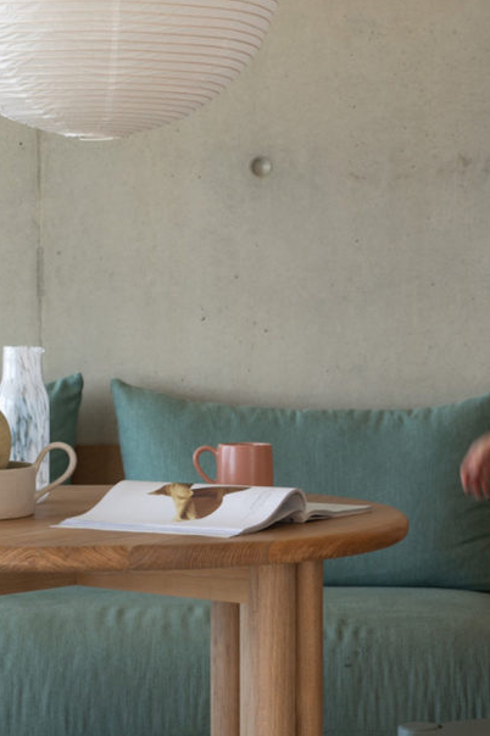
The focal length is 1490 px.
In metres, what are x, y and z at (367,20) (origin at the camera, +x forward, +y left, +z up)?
(3.80, -0.31, 0.87)

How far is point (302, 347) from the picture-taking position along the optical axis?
12.5 feet

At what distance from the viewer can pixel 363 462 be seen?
3438mm

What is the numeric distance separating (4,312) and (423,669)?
156cm

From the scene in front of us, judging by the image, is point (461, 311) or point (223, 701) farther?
point (461, 311)

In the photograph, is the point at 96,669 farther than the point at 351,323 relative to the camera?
No

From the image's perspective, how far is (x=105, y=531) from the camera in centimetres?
194

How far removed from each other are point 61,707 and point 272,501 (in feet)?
3.24

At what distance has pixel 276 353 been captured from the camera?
3.82 meters

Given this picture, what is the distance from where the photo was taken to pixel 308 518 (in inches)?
80.5

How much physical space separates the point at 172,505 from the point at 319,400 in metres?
1.75

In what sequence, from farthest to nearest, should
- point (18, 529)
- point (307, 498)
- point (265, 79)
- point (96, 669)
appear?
point (265, 79) > point (96, 669) > point (307, 498) > point (18, 529)

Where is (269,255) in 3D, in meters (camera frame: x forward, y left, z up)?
(3.82, -0.06, 0.29)

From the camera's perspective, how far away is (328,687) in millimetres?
2784

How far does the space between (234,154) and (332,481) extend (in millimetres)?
919

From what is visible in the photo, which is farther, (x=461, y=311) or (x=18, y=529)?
(x=461, y=311)

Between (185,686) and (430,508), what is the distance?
842 mm

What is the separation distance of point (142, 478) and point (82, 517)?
1471 mm

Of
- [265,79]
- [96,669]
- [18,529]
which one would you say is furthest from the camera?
[265,79]

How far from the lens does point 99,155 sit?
150 inches

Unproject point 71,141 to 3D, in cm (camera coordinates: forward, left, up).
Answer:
(380, 43, 57)

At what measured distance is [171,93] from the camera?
7.17 feet

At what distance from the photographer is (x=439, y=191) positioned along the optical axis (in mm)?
3809
